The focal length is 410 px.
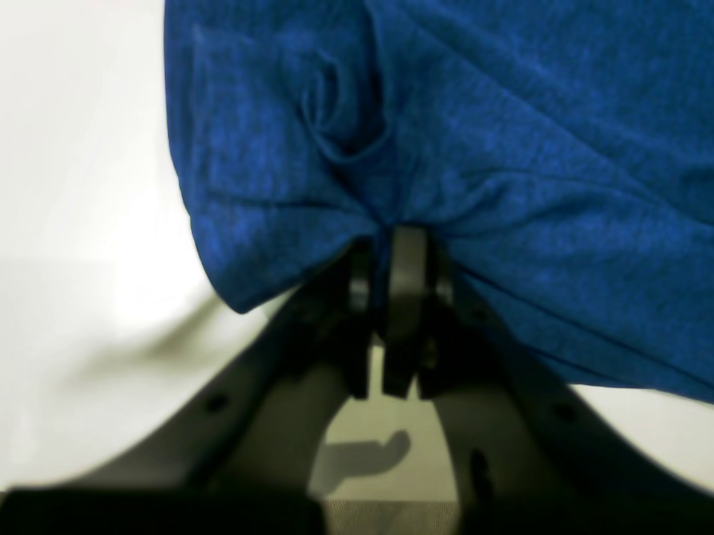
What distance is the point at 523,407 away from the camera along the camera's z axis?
6.1 cm

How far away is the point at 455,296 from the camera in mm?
89

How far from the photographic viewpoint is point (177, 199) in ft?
0.409

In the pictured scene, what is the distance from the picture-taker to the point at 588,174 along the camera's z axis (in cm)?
12.2

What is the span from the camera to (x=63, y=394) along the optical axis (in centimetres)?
13.0

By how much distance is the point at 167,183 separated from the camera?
0.405 ft

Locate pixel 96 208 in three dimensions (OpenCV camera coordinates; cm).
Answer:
(-7.4, -1.7, 12.3)

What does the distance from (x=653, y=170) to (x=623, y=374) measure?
0.072 meters

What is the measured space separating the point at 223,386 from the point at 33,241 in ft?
0.301

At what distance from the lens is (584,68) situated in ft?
0.389

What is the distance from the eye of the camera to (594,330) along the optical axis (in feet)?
0.426

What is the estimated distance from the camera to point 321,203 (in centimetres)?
11.3

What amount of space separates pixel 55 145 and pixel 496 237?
0.128 metres

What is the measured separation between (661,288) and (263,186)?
13.3 cm

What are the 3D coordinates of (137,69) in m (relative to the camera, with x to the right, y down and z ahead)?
(-0.060, -0.055, 0.118)

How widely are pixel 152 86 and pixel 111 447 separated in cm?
11.1

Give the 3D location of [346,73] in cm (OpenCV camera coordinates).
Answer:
(-0.2, -5.2, 10.9)

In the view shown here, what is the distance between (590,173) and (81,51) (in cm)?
15.1
